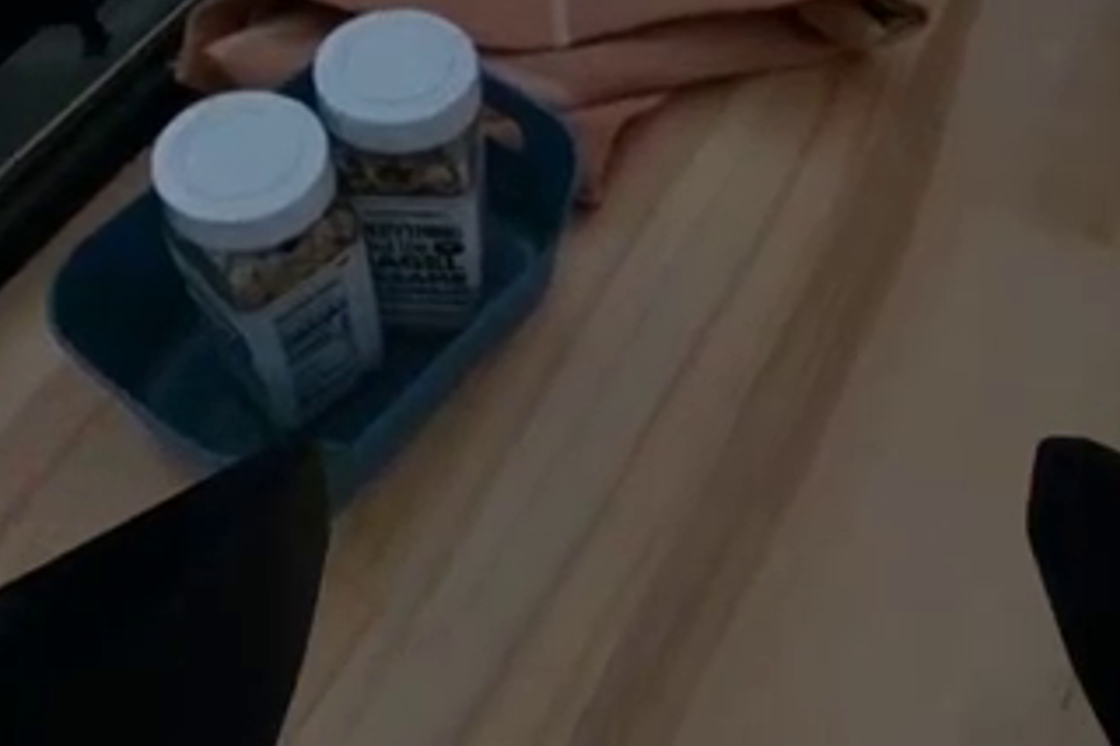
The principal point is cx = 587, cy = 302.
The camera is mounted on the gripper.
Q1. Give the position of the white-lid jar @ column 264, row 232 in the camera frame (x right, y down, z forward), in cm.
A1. (-8.0, -1.7, 28.3)

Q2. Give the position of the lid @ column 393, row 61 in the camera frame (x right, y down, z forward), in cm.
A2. (-5.2, -6.5, 31.0)

